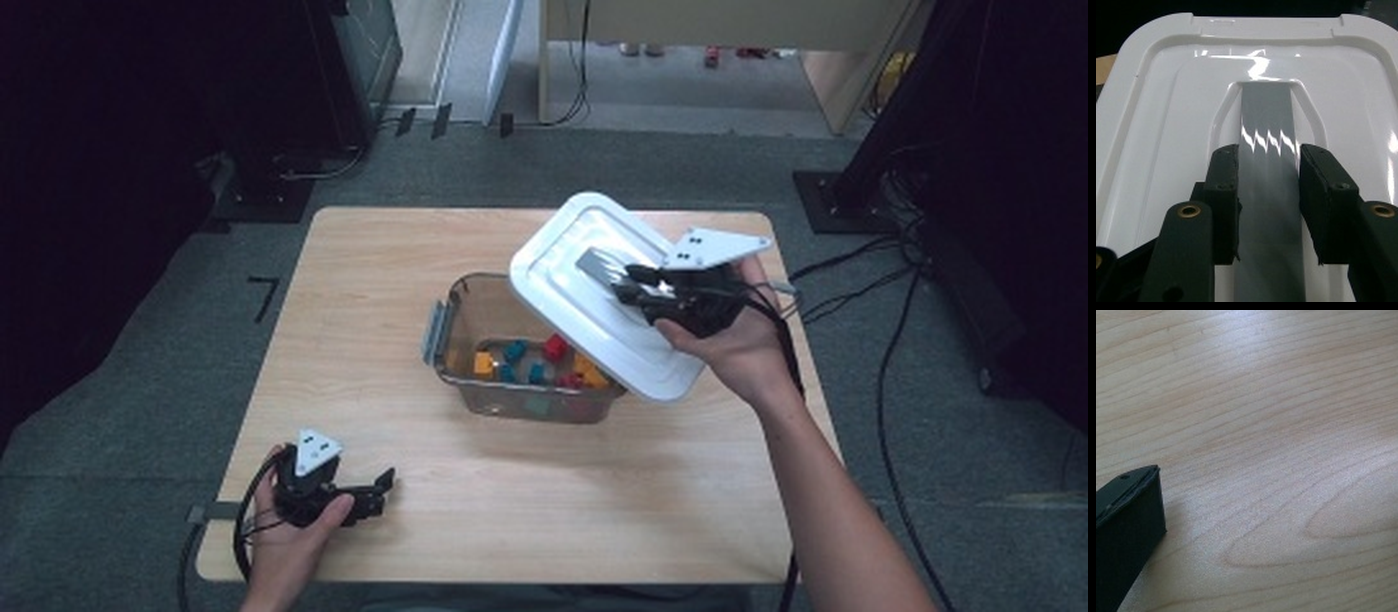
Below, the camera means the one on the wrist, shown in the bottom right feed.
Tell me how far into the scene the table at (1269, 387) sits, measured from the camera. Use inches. Approx. 5.0 in.
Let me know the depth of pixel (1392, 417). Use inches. Approx. 4.6 in.
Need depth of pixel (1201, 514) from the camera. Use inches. Approx. 4.0 in.
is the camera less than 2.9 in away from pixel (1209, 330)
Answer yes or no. No.
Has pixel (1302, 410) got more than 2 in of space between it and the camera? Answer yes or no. Yes.
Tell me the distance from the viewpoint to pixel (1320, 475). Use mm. Approx. 106 mm.
